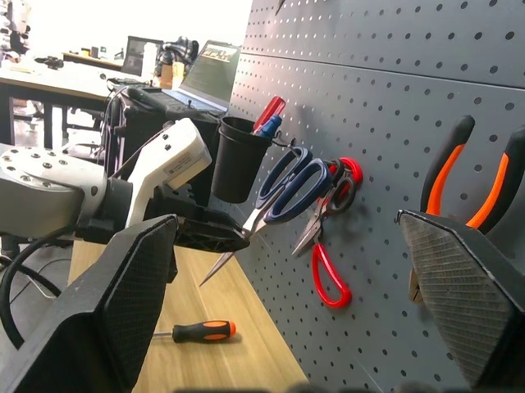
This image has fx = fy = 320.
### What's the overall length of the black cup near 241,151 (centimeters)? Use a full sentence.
Measured along its longest side, the black cup near 241,151 is about 13.3 cm.

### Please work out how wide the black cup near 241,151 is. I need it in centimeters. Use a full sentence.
The real width of the black cup near 241,151 is roughly 6.5 cm.

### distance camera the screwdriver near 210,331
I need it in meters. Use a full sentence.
The distance between the lens and the screwdriver near 210,331 is 0.428 m.

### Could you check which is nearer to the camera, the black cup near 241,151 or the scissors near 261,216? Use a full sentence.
From the camera's viewpoint, the closer of the black cup near 241,151 and the scissors near 261,216 is the scissors.

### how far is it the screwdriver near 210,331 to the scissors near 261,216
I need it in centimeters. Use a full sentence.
The scissors near 261,216 lies at a distance from the screwdriver near 210,331 of about 20.9 cm.

